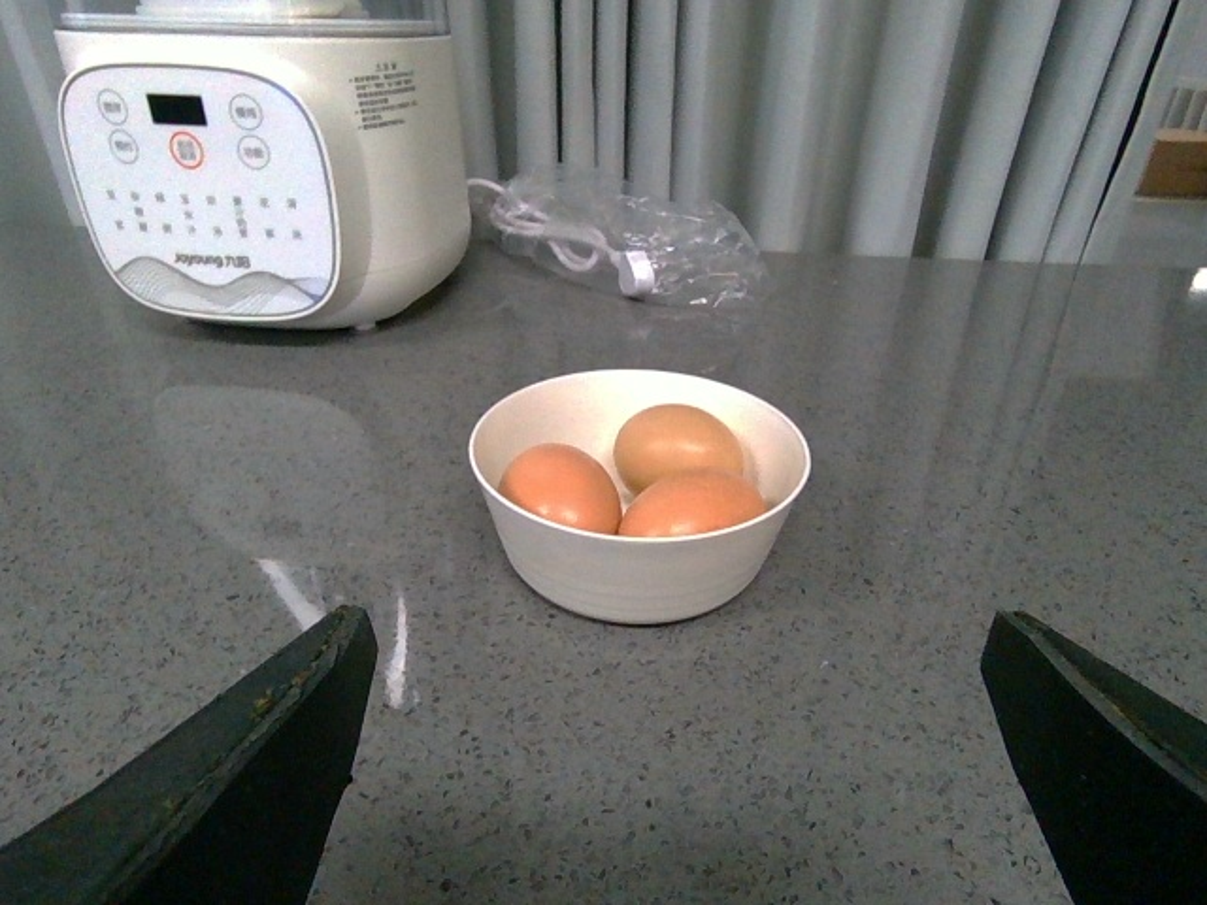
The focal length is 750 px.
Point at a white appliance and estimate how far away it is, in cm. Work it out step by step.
Pixel: (266, 161)
Edges: (68, 164), (462, 164)
Span in the image = 462 − 68 = 394 px
True span ≈ 22.5 cm
Depth = focal length × true span / span in the image = 750 × 22.5 / 394 = 42.8 cm
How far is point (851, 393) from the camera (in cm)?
42.2
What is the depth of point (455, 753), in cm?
20.8
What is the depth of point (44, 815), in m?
0.190
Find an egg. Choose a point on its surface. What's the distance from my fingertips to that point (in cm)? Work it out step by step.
Where the fingertips would meet: pixel (664, 630), depth ≈ 10.0 cm
Egg: pixel (555, 481), depth ≈ 25.6 cm
Forward = object depth − fingertip depth = 25.6 − 10.0 = 15.6 cm
Right of the fingertips ≈ -2.5 cm
Down from the fingertips ≈ -1.6 cm
Straight-line distance = √(forward² + right² + down²) = √(15.6² + (-2.5)² + (-1.6)²) = 15.9 cm
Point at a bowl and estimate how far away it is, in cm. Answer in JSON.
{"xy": [606, 575], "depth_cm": 23.3}
